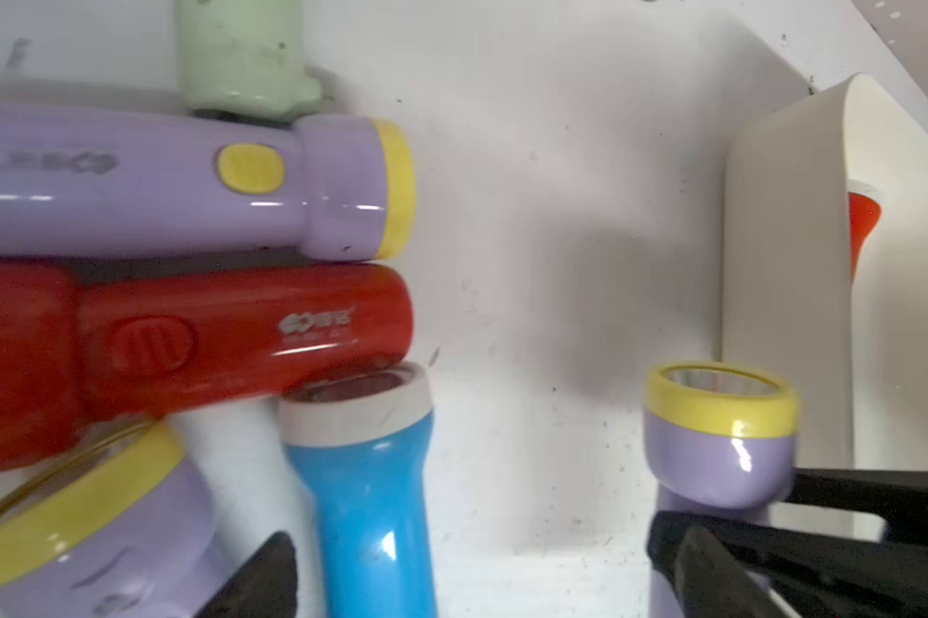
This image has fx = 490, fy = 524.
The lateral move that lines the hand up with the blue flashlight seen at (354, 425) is 3.7 centimeters to the left.
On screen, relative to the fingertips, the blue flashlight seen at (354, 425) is higher.
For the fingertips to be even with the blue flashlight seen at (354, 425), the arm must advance 4.2 centimeters.
